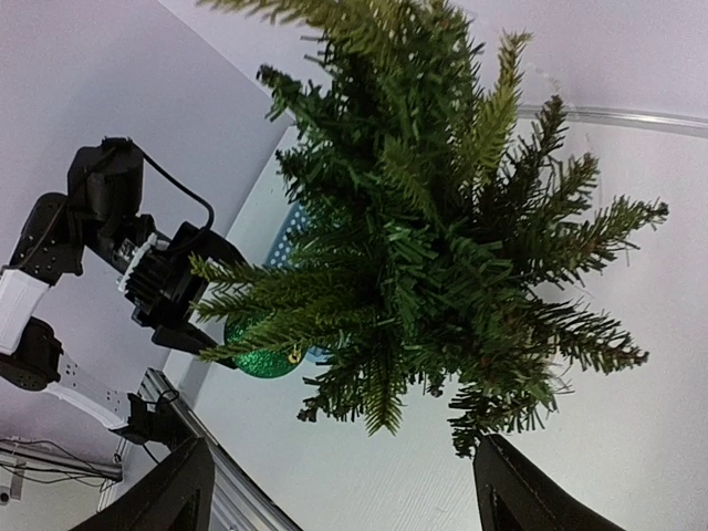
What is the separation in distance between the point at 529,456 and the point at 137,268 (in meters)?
0.411

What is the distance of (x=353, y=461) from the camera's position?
0.465 meters

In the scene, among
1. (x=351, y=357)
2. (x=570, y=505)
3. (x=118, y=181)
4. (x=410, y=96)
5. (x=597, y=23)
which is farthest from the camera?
(x=597, y=23)

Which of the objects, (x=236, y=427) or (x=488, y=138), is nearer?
(x=488, y=138)

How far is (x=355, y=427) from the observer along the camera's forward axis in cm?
48.5

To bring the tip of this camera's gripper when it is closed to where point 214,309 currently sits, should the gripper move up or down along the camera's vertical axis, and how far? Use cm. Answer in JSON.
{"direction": "up", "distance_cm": 3.3}

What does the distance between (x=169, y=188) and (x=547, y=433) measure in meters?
0.834

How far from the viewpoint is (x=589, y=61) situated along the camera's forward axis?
0.401 m

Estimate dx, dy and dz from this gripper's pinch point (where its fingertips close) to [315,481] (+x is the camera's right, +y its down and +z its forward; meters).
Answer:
(-0.043, 0.256, 0.389)

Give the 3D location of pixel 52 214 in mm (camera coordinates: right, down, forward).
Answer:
(-276, -49, 281)

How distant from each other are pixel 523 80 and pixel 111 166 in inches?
22.37

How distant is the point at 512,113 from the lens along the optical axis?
12.0 cm

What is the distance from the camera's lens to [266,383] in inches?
24.34

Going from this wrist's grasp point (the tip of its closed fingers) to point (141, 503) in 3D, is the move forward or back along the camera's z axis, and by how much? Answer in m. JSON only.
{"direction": "back", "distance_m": 0.035}

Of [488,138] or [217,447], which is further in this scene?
[217,447]

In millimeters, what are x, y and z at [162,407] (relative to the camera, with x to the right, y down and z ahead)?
(-405, 311, 730)

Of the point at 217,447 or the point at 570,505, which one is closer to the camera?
the point at 570,505

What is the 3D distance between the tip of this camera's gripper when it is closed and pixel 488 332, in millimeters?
66

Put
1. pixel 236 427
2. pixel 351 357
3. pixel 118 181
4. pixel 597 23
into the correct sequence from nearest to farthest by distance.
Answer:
pixel 351 357, pixel 118 181, pixel 597 23, pixel 236 427

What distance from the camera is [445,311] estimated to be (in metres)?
0.150

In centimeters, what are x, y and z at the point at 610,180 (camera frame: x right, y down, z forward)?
(34.3, -11.1, 40.5)

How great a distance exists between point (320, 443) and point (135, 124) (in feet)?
2.366

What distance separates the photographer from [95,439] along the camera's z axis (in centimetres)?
72.7

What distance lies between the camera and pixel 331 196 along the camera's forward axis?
16.0cm

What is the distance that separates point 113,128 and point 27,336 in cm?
46.7

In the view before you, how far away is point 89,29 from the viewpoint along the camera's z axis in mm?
558

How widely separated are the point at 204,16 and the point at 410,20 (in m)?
0.789
